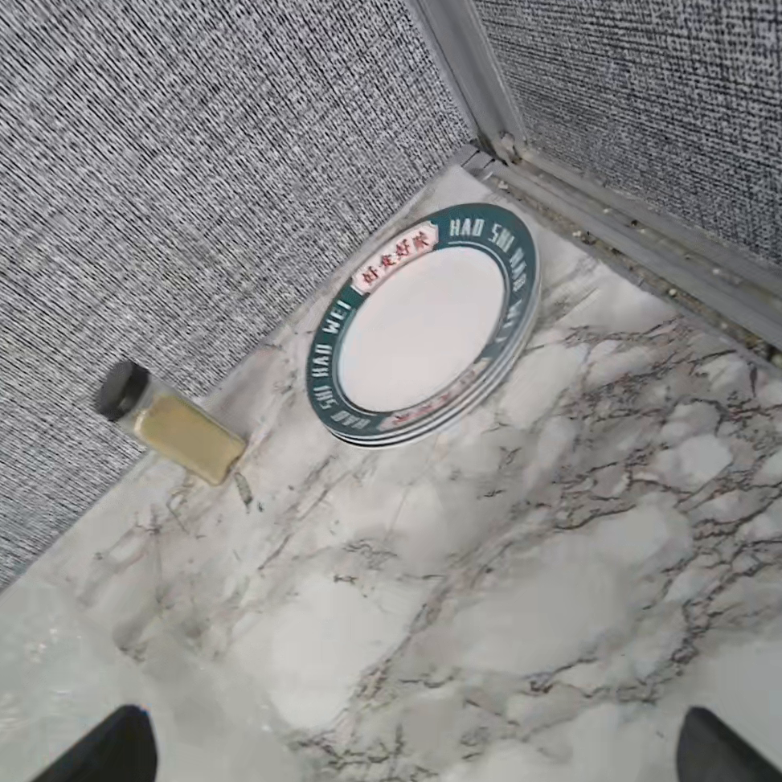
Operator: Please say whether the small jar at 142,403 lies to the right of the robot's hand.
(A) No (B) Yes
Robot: (A) No
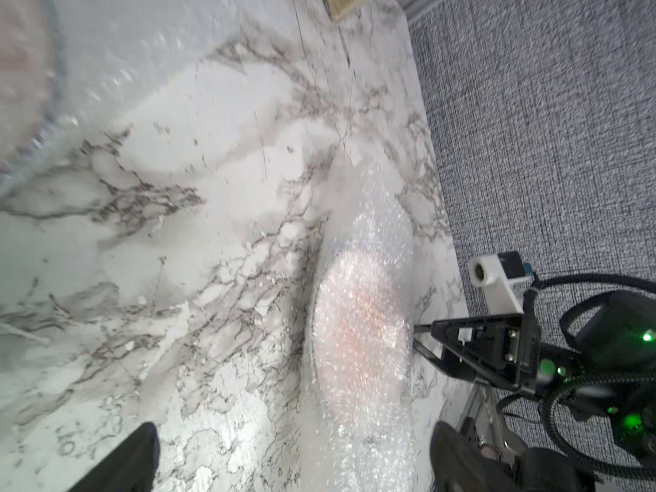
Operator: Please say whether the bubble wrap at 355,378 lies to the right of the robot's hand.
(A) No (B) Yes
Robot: (B) Yes
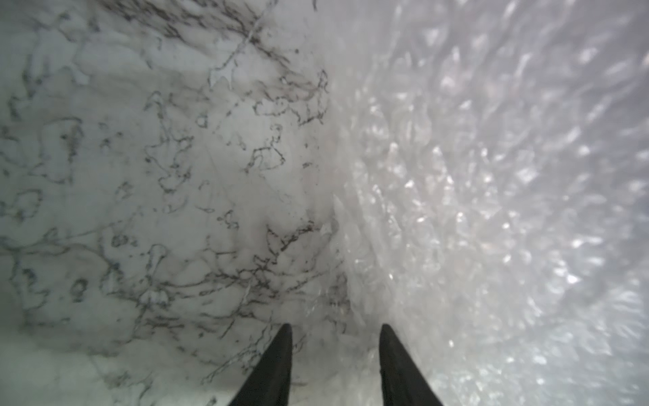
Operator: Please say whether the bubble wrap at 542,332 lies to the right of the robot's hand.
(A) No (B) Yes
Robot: (B) Yes
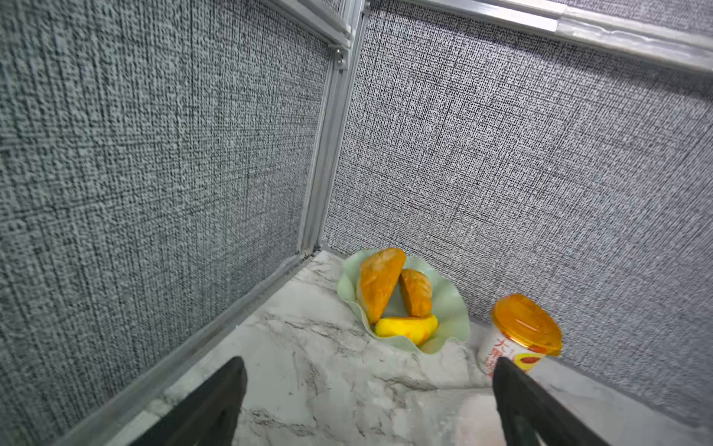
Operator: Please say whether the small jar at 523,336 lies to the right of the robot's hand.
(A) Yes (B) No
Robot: (A) Yes
